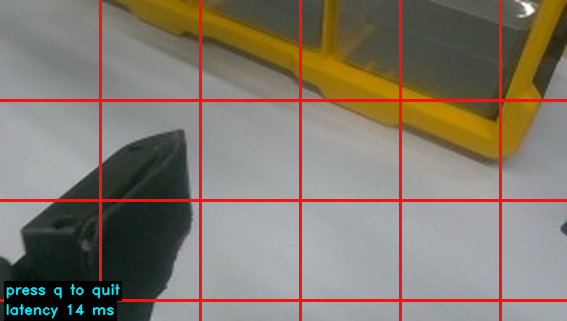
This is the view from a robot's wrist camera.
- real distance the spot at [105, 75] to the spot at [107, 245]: 29.8 centimeters
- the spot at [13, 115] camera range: 30.8 centimeters
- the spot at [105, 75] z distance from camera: 33.9 centimeters
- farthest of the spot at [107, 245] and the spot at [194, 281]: the spot at [194, 281]
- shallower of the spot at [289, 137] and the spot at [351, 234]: the spot at [351, 234]
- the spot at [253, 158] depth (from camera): 27.9 centimeters
